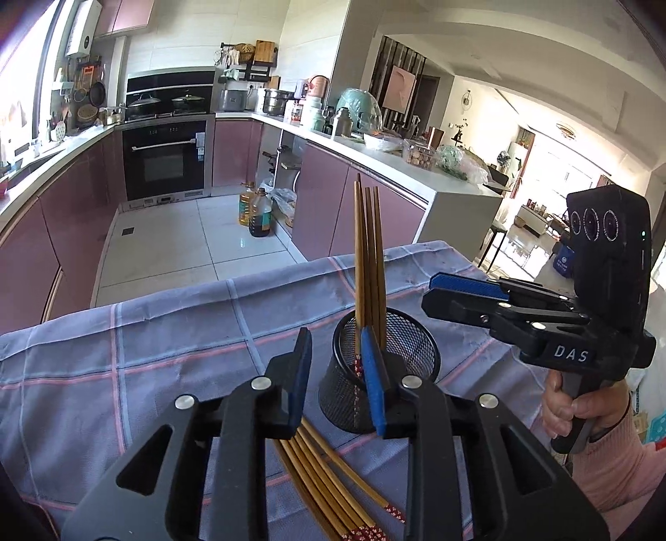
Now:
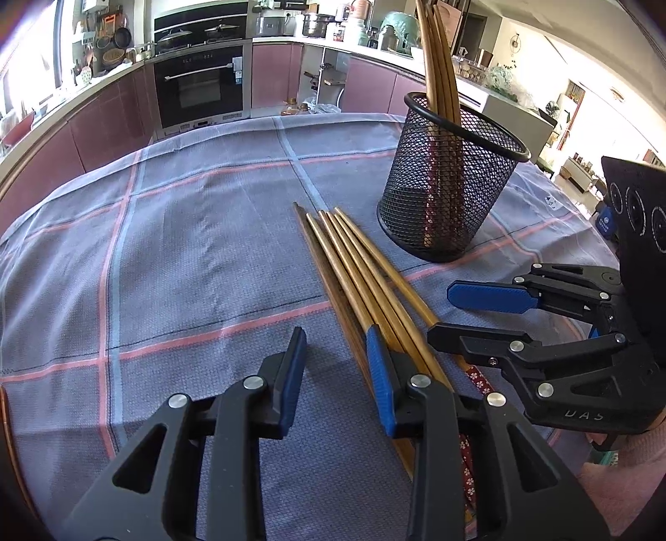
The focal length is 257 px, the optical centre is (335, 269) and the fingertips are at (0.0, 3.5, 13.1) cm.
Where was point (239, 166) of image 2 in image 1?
[205, 350]
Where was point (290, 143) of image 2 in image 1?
[244, 316]
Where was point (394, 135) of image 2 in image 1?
[337, 292]
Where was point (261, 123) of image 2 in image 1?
[217, 290]
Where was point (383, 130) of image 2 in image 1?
[326, 286]
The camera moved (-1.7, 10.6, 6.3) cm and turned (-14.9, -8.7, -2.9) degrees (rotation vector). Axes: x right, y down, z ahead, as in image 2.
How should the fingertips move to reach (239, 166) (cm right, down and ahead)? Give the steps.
In image 1: (205, 350)
Lens distortion: too large to triangulate
Depth by eye ≈ 20.5 cm
Right of the camera ≈ -8.6 cm
Down from the camera ≈ -9.2 cm
Offset = (right, down, depth) - fingertips = (-8.6, -9.2, 20.5) - (0.0, 3.5, 13.1) = (-8.6, -12.7, 7.4) cm
If I closed now, would that point be between the fingertips? no
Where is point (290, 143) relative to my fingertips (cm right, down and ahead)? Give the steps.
In image 1: (244, 316)
Lens distortion: too large to triangulate
Depth by eye ≈ 24.0 cm
Right of the camera ≈ -4.7 cm
Down from the camera ≈ -12.9 cm
Offset = (right, down, depth) - fingertips = (-4.7, -12.9, 24.0) - (0.0, 3.5, 13.1) = (-4.7, -16.4, 10.9) cm
If I closed now, would that point be between the fingertips? no
